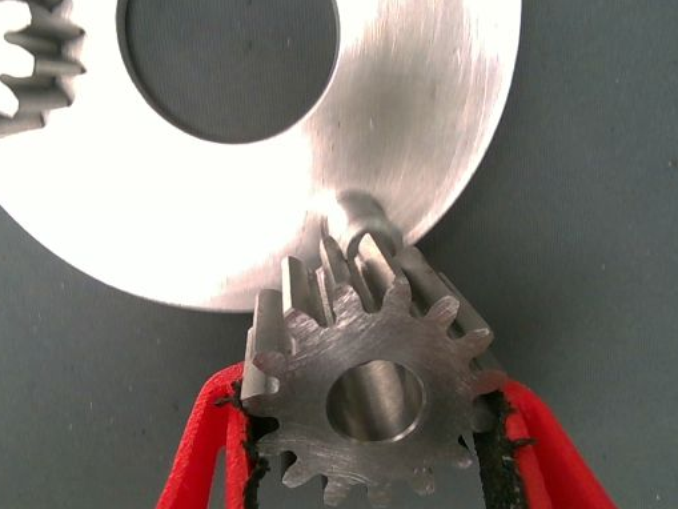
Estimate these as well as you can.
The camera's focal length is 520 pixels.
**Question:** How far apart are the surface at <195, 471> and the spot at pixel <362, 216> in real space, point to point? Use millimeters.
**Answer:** About 72 millimeters, straight-line.

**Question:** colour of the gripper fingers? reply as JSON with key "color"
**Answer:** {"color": "red"}

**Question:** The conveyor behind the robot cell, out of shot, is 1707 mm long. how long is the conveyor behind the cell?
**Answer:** The conveyor is 1707 mm long.

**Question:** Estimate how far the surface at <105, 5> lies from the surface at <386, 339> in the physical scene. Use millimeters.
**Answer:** They're about 99 millimeters apart.

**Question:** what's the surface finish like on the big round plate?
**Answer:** It has a shiny brushed-metal finish with fine scratches.

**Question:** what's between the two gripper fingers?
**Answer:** a metal gear

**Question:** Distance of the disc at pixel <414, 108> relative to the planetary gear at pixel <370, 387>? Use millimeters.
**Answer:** roughly 74 millimeters

